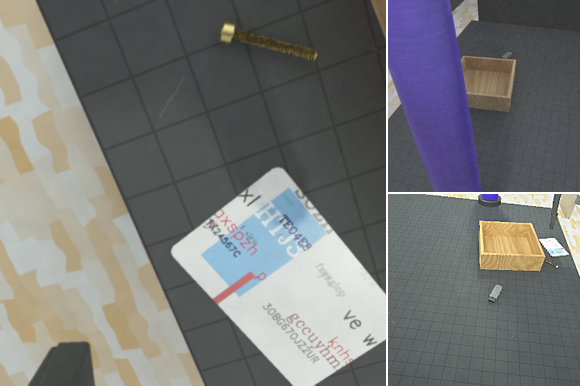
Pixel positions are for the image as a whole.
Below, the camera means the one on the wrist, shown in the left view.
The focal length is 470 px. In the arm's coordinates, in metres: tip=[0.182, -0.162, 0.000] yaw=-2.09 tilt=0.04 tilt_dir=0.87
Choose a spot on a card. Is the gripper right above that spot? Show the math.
Card: at (288, 281)
Where the gripper would land: (233, 265)
Gap right in the image ≈ 0.021 m
Gap up in the image ≈ -0.006 m
Image right, in the arm's axes = (cos(yaw), sin(yaw)) = (cos(-2.09), sin(-2.09)) = (-0.496, -0.868)
Image up, in the arm's axes = (-sin(yaw), cos(yaw)) = (0.868, -0.496)
Move = gap right × image right + gap up × image up = 0.021 × (-0.496, -0.868) + (-0.006) × (0.868, -0.496) = (-0.016, -0.015) m
Target = tip + move = (0.182, -0.162) + (-0.016, -0.015) = (0.166, -0.177) m
Length of the move = √((-0.016)² + (-0.015)²) = 0.022 m
Lined up (within 0.02 m)? 0.022 ≥ 0.02, so no
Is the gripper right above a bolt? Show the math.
Bolt: at (265, 41)
Where the gripper would land: (233, 265)
Gap right in the image ≈ 0.010 m
Gap up in the image ≈ 0.083 m
Image right, in the arm's axes = (cos(yaw), sin(yaw)) = (cos(-2.09), sin(-2.09)) = (-0.496, -0.868)
Image up, in the arm's axes = (-sin(yaw), cos(yaw)) = (0.868, -0.496)
Move = gap right × image right + gap up × image up = 0.010 × (-0.496, -0.868) + 0.083 × (0.868, -0.496) = (0.067, -0.050) m
Target = tip + move = (0.182, -0.162) + (0.067, -0.050) = (0.249, -0.212) m
Length of the move = √(0.067² + (-0.050)²) = 0.084 m
Lined up (within 0.02 m)? 0.084 ≥ 0.02, so no
